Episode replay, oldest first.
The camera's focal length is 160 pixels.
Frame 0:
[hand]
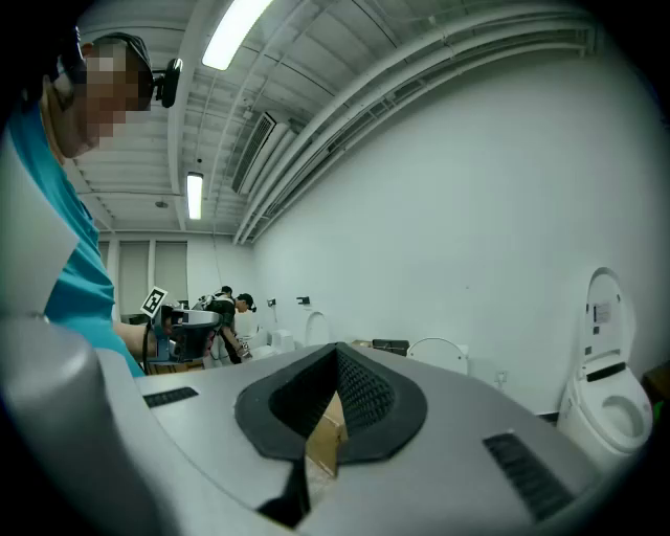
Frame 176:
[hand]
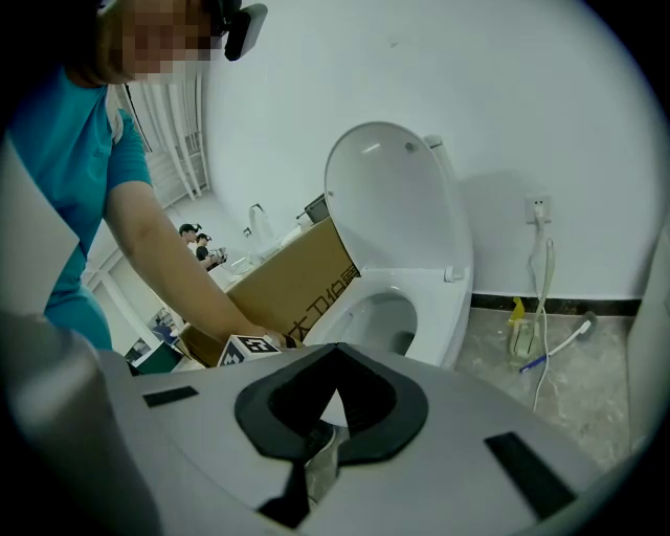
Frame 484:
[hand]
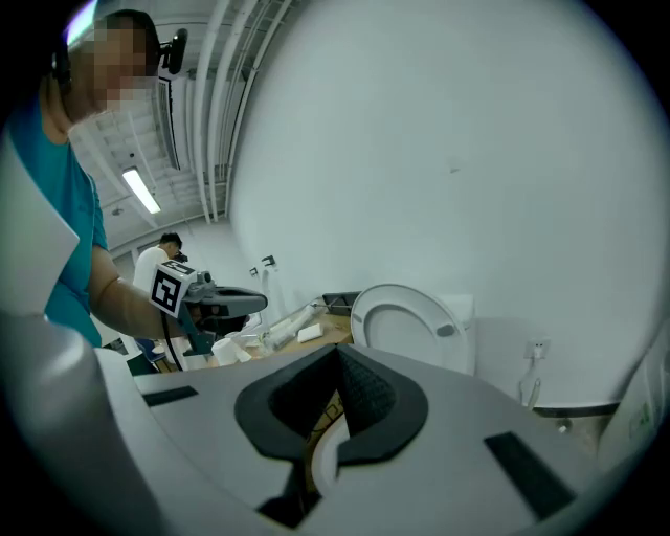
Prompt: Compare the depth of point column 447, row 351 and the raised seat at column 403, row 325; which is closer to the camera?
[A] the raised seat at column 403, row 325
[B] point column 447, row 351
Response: B

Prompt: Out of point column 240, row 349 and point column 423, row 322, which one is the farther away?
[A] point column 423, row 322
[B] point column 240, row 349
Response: B

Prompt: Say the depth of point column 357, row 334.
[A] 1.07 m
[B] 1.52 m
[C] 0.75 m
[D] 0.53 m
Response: D

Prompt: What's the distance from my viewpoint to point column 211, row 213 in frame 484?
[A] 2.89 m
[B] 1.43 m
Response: A

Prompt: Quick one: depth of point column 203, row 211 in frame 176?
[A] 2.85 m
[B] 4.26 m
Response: A

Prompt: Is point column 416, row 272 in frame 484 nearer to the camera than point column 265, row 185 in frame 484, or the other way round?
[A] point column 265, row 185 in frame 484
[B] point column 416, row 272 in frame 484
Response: B

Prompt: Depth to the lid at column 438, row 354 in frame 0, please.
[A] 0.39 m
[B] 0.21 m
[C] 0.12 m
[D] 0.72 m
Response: D

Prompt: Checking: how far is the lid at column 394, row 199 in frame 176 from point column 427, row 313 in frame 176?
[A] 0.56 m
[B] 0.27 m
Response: B

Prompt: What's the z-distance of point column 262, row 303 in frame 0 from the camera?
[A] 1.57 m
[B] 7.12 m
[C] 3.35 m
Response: C

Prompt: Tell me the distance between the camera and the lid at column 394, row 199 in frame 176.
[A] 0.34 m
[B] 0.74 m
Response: A

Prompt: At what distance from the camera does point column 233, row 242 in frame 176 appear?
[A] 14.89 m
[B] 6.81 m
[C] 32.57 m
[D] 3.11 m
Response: D

